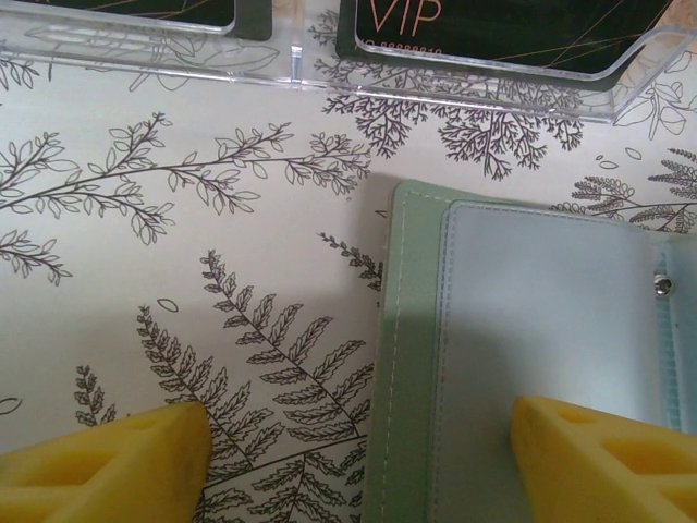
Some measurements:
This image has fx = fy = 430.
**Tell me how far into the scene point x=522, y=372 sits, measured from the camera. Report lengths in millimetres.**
about 97 millimetres

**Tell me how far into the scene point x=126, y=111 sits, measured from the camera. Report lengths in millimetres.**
about 109 millimetres

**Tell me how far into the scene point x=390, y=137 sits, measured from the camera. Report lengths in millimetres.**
about 119 millimetres

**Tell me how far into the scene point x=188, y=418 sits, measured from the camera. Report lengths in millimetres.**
about 85 millimetres

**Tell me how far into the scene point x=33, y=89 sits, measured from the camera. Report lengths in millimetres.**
about 107 millimetres

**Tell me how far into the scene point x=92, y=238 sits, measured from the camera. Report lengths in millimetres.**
about 101 millimetres

